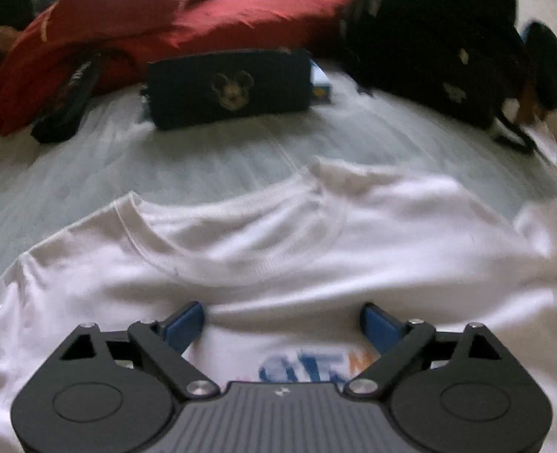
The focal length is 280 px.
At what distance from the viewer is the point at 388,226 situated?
181mm

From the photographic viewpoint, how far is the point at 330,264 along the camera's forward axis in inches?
6.31

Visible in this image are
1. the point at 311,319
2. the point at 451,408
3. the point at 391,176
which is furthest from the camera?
the point at 391,176

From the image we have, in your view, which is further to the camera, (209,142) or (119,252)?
(209,142)

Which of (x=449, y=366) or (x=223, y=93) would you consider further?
(x=223, y=93)

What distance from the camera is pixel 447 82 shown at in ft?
1.17

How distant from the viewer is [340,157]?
251mm

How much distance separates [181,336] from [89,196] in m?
0.18

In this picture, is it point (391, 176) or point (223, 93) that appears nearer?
point (391, 176)

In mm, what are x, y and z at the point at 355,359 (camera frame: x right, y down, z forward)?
(38, 66, 122)

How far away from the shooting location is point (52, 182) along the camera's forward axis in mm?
232

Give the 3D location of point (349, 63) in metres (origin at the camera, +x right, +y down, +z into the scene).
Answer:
(0.128, -0.299, 0.433)

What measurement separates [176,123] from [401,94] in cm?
36.3

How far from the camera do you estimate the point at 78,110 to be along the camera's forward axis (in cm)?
31.1

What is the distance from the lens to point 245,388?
2.32 inches

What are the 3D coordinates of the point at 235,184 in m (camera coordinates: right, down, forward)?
(-0.034, -0.033, 0.217)

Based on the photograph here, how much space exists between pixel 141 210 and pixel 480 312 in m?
0.24

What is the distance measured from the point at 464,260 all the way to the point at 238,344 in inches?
6.18

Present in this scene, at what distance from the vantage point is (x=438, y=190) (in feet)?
0.66

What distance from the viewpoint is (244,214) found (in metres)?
0.19

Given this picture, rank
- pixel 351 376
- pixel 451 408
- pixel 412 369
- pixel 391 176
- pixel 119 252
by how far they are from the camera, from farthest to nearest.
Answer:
pixel 391 176 > pixel 119 252 > pixel 351 376 > pixel 412 369 > pixel 451 408

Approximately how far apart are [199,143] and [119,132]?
0.408 ft

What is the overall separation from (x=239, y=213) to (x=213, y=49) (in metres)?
0.41
